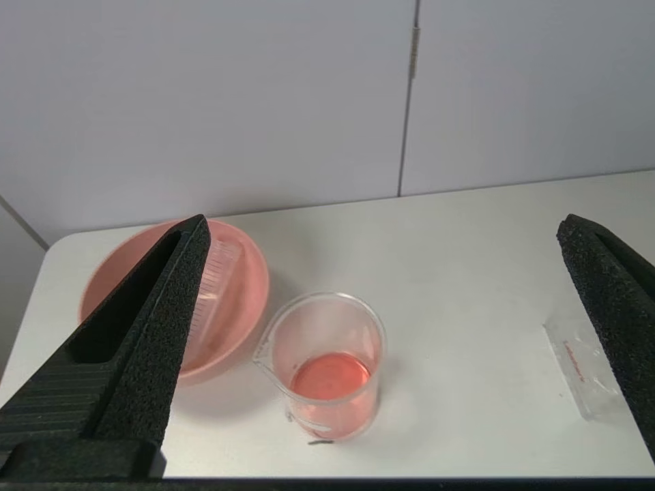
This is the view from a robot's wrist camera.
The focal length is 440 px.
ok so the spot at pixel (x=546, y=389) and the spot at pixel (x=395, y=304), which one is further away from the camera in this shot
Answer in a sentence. The spot at pixel (x=395, y=304) is deeper.
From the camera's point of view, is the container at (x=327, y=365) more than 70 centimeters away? No.
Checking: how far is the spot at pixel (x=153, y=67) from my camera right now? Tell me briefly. Depth: 34.7 centimeters.
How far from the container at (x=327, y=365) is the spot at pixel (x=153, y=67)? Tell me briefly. Looks like 28.3 centimeters.
